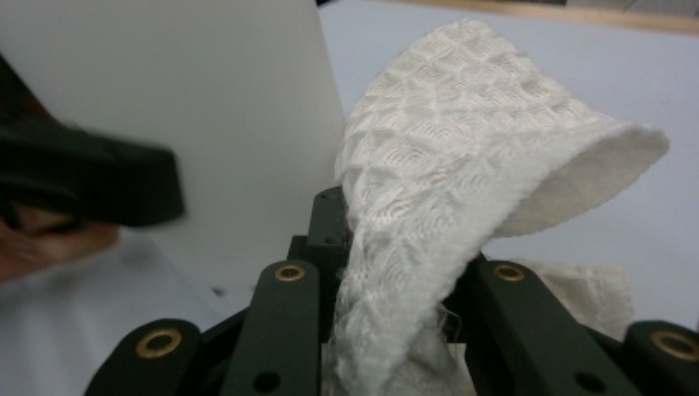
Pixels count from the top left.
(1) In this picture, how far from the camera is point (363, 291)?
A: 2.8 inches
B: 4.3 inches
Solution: A: 2.8 inches
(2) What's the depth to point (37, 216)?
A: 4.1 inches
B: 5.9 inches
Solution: B: 5.9 inches
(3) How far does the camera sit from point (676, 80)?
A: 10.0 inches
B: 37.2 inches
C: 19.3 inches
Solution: A: 10.0 inches
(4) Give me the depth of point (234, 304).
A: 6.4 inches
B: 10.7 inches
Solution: A: 6.4 inches
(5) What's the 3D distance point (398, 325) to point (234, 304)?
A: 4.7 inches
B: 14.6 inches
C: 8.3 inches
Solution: A: 4.7 inches
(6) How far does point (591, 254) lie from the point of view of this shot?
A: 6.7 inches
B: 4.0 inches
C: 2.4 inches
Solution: A: 6.7 inches
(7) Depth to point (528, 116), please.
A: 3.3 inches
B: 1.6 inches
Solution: A: 3.3 inches
